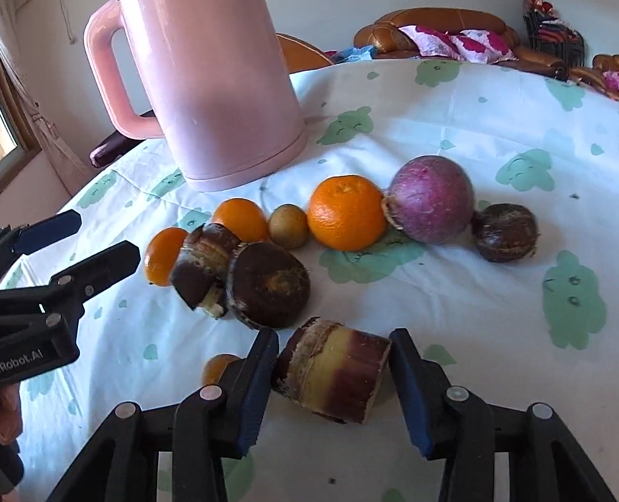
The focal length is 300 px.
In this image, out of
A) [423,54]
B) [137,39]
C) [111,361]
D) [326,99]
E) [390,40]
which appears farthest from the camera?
[390,40]

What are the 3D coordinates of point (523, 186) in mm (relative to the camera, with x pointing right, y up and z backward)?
(157, 50, -175)

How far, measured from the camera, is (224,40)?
18.1 centimetres

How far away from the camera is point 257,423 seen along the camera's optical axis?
0.080 m

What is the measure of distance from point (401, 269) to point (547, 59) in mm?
3479

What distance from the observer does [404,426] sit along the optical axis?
0.325ft

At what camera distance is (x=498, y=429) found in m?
0.059

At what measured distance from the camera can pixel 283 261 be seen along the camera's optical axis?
14.0 centimetres

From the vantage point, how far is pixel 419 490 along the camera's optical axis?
0.078 m

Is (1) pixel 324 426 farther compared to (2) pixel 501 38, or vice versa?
(2) pixel 501 38

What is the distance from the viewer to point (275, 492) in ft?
0.296

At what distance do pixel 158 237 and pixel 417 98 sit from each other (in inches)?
9.99

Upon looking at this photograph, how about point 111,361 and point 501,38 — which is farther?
point 501,38

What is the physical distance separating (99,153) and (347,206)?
191.2 cm

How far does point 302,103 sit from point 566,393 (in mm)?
355

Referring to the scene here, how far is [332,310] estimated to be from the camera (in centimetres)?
14.7

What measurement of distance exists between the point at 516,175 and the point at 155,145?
1.363 feet

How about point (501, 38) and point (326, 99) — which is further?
point (501, 38)

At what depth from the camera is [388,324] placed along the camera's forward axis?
13.3 cm

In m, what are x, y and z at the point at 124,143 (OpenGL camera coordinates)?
(-1.124, 0.648, -1.462)

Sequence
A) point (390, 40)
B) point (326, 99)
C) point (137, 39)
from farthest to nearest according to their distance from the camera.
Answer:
point (390, 40) → point (326, 99) → point (137, 39)

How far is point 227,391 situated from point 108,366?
0.130m

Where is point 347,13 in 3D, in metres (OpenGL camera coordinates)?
(0.275, 2.015, -1.910)
